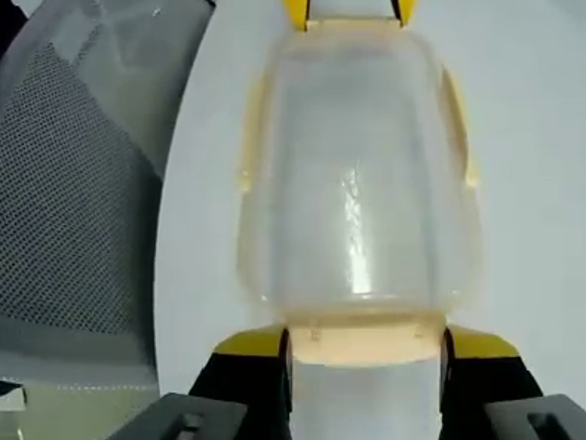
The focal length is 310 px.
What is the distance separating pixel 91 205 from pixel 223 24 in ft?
0.836

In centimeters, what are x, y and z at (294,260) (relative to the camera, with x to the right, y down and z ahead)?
(0.1, 2.5, 19.3)

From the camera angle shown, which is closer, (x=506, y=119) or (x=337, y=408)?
(x=337, y=408)

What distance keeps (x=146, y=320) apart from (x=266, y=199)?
0.152 m

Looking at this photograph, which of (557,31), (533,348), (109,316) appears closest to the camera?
(533,348)

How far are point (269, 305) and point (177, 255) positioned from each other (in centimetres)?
8.9

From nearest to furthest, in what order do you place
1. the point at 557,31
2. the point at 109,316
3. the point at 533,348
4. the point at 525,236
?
the point at 533,348
the point at 525,236
the point at 109,316
the point at 557,31

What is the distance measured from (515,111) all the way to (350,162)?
0.172 m

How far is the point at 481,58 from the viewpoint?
24.3 cm

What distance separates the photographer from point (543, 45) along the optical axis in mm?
237

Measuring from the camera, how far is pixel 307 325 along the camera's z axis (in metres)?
0.118

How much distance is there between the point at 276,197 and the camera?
0.686 ft

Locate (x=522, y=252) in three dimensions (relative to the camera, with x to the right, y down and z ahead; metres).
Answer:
(0.166, 0.028, 0.185)

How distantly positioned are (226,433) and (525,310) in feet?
0.703

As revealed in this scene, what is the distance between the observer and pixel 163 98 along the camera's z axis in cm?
30.1

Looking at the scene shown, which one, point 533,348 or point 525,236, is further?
point 525,236

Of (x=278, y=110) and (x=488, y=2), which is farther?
(x=488, y=2)

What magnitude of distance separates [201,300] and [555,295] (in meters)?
0.267

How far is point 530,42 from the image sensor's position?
0.241 m

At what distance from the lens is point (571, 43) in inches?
9.11

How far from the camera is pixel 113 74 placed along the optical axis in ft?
0.819

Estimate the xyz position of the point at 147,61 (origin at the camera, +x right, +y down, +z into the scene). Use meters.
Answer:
(-0.167, -0.162, 0.283)

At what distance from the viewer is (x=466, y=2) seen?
0.275 m
